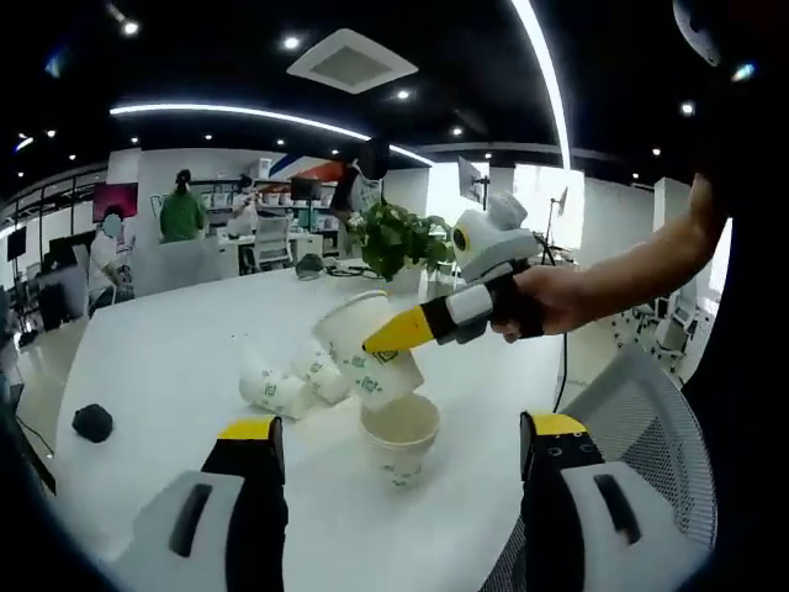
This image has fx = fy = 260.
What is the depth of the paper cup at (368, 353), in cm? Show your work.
Actual span ≈ 8.3 cm
Edges: (344, 304), (392, 399)
Span in pixels = sqrt((392 - 344)^2 + (399 - 304)^2) = 106 px
Depth = focal length * actual span / span in pixels = 260 * 8.3 / 106 = 20.4 cm
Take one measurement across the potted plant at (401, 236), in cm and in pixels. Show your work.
Actual span ≈ 24.5 cm
Edges: (390, 280), (408, 213)
Span in pixels = sqrt((408 - 390)^2 + (280 - 213)^2) = 69 px
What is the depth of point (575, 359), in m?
2.051
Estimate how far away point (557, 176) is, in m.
4.374
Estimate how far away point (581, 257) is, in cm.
429.7
